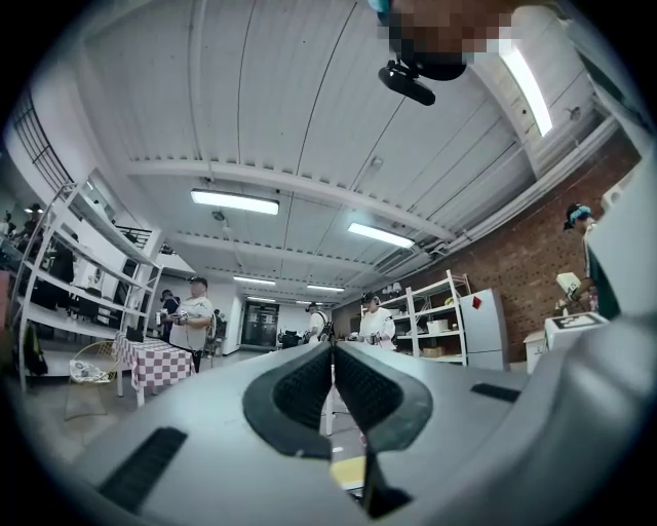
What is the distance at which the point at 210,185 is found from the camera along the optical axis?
5.876ft

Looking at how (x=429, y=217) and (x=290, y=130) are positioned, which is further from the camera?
(x=429, y=217)

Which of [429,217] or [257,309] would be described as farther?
[257,309]

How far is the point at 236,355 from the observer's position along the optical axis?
434.6cm

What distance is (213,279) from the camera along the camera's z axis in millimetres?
4849

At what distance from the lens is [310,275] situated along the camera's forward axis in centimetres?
494.9

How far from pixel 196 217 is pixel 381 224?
139.67 inches

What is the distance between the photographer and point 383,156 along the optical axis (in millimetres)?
1576

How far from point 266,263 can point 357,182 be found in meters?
3.261

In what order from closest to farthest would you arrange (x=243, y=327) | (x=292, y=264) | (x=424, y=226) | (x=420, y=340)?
1. (x=424, y=226)
2. (x=420, y=340)
3. (x=292, y=264)
4. (x=243, y=327)

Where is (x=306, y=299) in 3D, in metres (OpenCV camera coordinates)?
(-0.865, 1.280, 5.429)

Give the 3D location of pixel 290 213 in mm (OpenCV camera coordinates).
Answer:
(-676, -845, 2467)

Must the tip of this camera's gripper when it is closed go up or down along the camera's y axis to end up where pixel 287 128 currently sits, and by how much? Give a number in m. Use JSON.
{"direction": "up", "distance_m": 1.468}

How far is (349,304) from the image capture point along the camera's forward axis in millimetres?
5761

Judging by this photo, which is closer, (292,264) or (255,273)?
(292,264)

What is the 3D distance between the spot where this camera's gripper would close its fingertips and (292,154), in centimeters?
202.8

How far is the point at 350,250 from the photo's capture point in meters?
3.599

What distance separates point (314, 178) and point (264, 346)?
17.668 feet

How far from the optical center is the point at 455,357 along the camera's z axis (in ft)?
6.540

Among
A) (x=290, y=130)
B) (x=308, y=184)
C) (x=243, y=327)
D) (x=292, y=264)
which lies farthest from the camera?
(x=243, y=327)

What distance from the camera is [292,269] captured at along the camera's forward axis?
4.520m

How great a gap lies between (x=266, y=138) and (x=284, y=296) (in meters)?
4.739

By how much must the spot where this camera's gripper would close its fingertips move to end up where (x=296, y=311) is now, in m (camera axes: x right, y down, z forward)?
(-1.245, 1.674, 5.252)

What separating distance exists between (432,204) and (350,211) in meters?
1.392

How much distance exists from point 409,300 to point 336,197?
2523mm

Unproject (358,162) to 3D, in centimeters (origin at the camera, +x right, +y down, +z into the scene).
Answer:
(34.2, -123.0, 167.6)

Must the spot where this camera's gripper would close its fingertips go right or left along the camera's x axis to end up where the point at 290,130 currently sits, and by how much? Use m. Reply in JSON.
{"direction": "left", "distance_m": 0.436}
